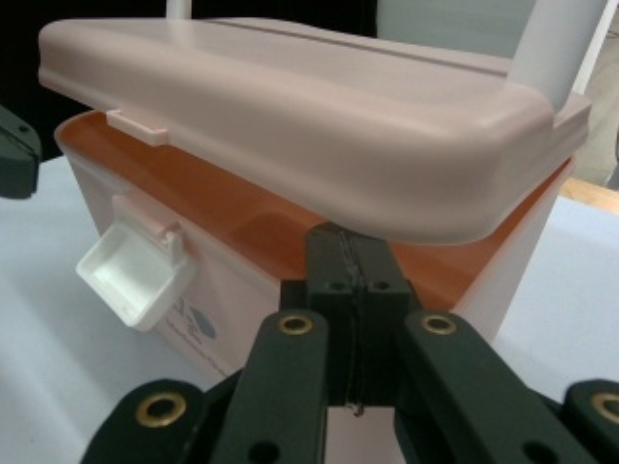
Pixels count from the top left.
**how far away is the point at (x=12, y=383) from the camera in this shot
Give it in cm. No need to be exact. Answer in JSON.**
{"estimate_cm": 24}

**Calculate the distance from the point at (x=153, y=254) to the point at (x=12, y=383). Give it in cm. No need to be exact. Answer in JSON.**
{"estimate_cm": 16}

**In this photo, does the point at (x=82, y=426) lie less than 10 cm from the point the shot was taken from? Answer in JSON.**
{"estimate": false}

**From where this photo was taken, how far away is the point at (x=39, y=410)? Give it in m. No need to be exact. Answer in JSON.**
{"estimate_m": 0.23}

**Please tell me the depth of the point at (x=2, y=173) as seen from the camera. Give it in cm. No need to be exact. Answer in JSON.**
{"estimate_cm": 14}

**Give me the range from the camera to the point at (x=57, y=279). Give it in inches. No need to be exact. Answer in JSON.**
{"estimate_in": 12}

